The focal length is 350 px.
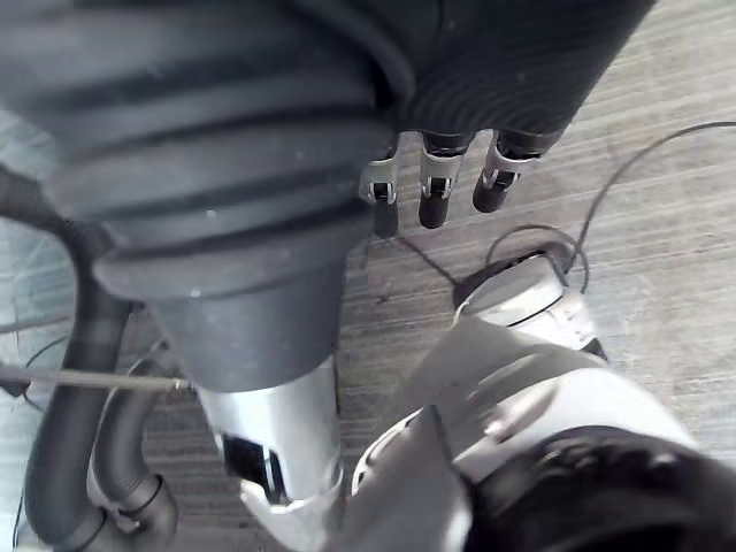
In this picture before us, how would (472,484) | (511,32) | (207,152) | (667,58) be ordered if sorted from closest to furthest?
(207,152)
(511,32)
(472,484)
(667,58)

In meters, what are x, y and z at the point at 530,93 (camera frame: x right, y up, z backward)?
(0.039, 0.045, -0.080)

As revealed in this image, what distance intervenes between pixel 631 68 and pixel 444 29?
736mm

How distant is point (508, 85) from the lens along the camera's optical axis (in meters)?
0.077

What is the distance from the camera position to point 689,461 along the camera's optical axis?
91 millimetres

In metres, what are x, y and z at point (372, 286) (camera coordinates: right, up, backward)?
(0.024, 0.007, -0.672)

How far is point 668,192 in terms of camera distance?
557 mm

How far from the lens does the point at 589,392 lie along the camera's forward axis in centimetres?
12.0

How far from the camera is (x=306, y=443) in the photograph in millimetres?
64

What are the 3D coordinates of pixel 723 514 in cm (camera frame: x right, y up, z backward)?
(8.5, -5.2, -7.9)

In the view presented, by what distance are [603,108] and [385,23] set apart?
2.340 ft

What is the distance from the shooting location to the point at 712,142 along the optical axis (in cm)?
54.2

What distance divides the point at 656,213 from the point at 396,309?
0.451 meters

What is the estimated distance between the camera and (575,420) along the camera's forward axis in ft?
0.379

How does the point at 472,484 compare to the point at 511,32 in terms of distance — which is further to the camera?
the point at 472,484

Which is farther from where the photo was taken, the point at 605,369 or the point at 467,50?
the point at 605,369

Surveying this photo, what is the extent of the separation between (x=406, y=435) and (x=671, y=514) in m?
0.075

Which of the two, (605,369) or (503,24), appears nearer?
(503,24)

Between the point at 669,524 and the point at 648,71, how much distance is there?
75.2cm

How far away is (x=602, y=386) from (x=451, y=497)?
6.8cm

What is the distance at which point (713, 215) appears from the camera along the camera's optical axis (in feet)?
1.784

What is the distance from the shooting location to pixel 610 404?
0.385 ft

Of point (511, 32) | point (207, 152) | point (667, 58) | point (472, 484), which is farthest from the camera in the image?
point (667, 58)
